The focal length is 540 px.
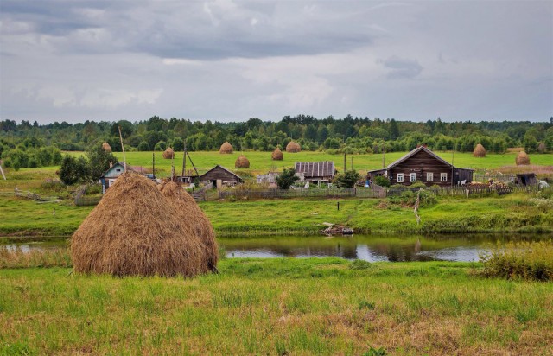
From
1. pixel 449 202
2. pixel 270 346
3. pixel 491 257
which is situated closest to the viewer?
pixel 270 346

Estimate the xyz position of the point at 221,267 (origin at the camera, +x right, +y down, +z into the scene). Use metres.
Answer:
(-2.50, 4.08, 24.72)

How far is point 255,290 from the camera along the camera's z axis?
47.0ft

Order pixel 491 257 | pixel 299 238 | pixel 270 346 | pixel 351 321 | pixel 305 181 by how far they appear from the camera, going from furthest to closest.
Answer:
pixel 305 181 → pixel 299 238 → pixel 491 257 → pixel 351 321 → pixel 270 346

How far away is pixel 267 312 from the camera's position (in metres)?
12.0

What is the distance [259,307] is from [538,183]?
47.1 m

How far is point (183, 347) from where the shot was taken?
374 inches

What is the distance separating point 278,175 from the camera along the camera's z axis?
5744 cm

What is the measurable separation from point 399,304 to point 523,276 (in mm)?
8393

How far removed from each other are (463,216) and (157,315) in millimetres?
33699

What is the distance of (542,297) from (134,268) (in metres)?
12.6

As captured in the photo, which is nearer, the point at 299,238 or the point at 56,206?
the point at 299,238

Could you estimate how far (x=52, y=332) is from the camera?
1045 cm

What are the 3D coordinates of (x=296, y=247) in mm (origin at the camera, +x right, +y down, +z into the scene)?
(1281, 4389, 34219)

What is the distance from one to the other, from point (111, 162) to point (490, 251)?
50.8 metres

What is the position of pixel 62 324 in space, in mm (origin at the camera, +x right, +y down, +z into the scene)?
(-4362, 2988, 11062)

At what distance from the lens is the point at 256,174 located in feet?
240

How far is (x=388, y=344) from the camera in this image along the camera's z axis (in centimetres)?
988

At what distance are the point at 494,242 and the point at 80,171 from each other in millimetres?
45680

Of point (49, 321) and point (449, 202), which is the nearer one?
point (49, 321)

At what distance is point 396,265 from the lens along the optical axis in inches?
993

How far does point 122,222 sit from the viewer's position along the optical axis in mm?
19219

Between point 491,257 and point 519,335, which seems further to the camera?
point 491,257
